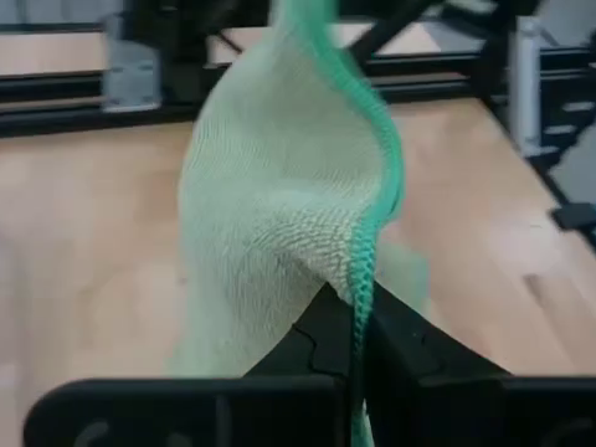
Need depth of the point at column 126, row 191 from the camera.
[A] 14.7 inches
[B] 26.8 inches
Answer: [A] 14.7 inches
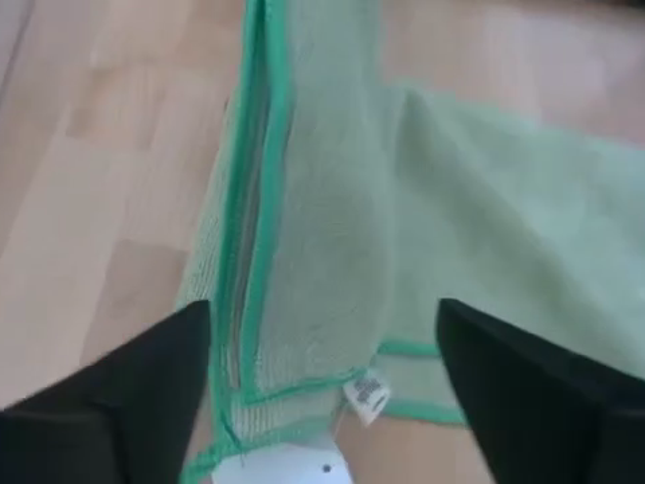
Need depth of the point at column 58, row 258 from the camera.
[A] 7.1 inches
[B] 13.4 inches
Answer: [A] 7.1 inches
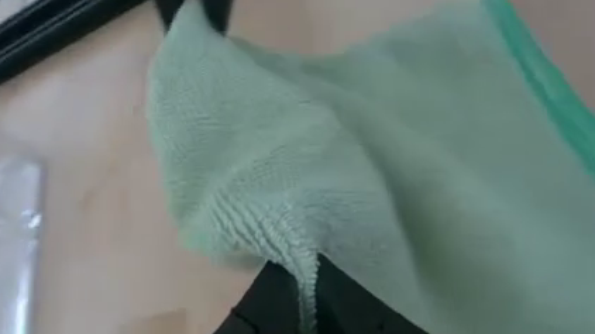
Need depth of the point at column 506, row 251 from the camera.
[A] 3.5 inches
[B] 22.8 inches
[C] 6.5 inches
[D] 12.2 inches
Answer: [C] 6.5 inches
